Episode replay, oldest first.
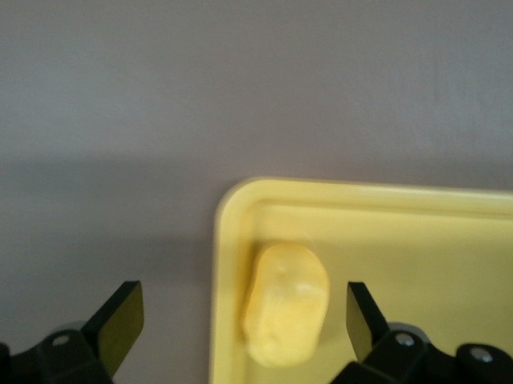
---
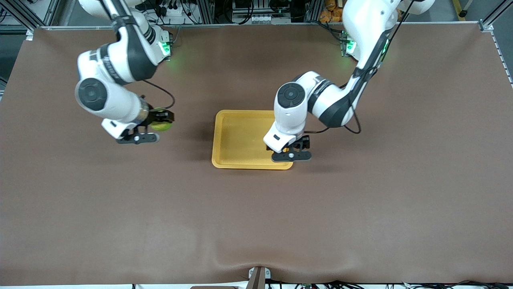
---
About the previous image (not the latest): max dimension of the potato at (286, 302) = 97 mm
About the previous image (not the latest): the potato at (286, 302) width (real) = 61 mm
